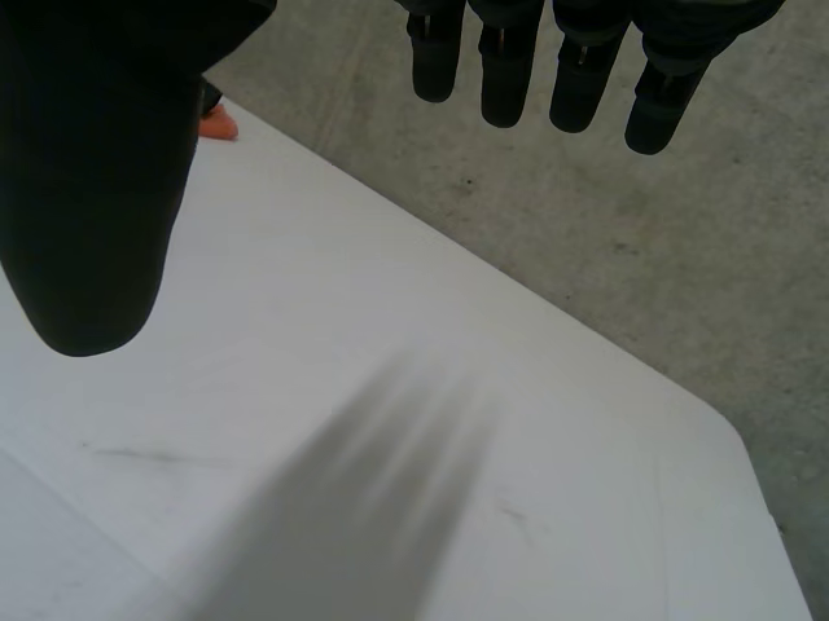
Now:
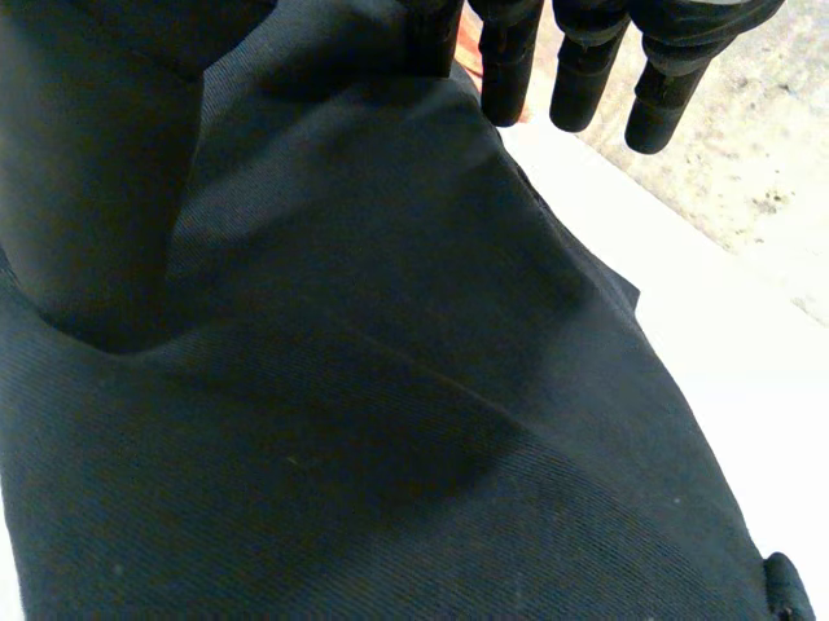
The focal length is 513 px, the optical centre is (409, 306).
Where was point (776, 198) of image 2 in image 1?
[468, 182]
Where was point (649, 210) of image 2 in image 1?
[364, 208]
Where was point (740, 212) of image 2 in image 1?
[445, 197]
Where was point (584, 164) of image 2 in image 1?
[298, 174]
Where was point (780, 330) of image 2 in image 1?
[472, 302]
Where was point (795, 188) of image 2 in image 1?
[480, 171]
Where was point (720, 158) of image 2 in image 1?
[420, 151]
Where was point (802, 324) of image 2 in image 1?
[502, 288]
